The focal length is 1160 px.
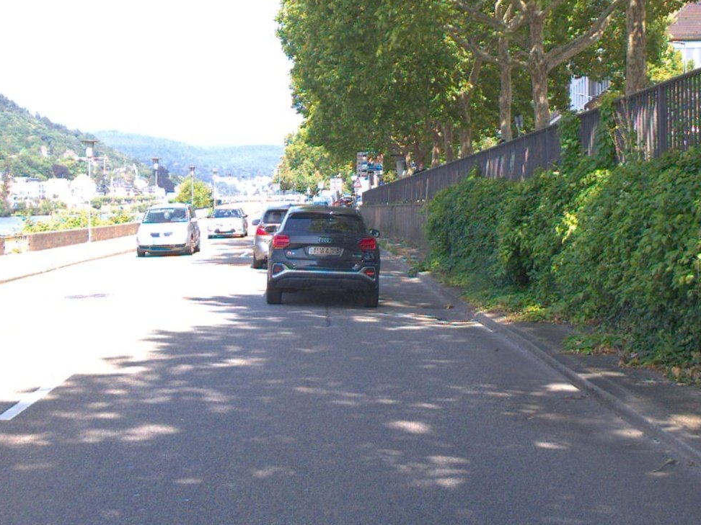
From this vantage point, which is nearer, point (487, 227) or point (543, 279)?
point (543, 279)

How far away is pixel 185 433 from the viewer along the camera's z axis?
8031 mm

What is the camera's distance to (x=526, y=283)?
17594 mm

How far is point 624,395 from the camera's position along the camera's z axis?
9051mm

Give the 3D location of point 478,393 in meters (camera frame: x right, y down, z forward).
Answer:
(1.08, 1.06, 9.94)

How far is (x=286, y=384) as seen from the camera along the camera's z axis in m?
10.3

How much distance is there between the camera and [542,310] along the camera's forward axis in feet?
48.1

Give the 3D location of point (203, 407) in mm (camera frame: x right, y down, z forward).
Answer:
(-1149, 1075, 9133)

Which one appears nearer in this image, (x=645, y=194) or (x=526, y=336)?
(x=645, y=194)

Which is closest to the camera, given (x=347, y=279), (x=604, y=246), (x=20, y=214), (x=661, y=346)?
(x=661, y=346)

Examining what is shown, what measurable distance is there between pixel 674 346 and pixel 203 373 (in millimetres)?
4232

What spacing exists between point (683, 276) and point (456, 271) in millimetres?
13959

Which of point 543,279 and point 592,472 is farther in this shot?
point 543,279

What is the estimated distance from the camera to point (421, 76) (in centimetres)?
4659

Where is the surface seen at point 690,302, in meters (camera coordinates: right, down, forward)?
(2.86, 0.31, 9.87)

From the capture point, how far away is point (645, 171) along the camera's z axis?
12.1 metres

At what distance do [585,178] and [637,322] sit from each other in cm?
339

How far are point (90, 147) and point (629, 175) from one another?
40106 millimetres

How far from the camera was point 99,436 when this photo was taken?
7.87 meters

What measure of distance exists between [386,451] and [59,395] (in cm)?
331

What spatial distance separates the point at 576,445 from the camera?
7.67m

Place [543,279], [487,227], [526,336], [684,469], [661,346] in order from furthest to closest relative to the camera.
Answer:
[487,227], [543,279], [526,336], [661,346], [684,469]

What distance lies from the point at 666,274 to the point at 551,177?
21.6ft
